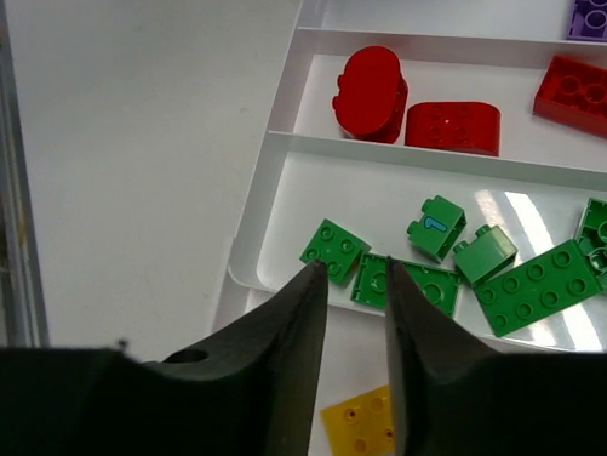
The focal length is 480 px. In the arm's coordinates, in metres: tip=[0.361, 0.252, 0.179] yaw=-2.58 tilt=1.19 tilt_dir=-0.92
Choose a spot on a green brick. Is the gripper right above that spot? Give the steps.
Green brick: at (437, 288)
Going straight down, the gripper lands at: (417, 316)
Error right in the picture ≈ 0.014 m
Error up in the picture ≈ 0.015 m
Picture right, in the arm's axes = (cos(yaw), sin(yaw)) = (cos(-2.58), sin(-2.58)) = (-0.846, -0.533)
Picture up, in the arm's axes = (-sin(yaw), cos(yaw)) = (0.533, -0.846)
Move = error right * picture right + error up * picture up = 0.014 * (-0.846, -0.533) + 0.015 * (0.533, -0.846) = (-0.004, -0.020) m
New position = tip + move = (0.361, 0.252) + (-0.004, -0.020) = (0.357, 0.232) m
Distance to move = sqrt((-0.004)^2 + (-0.020)^2) = 0.02040 m
Lined up (within 0.02 m)? 0.02040 >= 0.02, so no
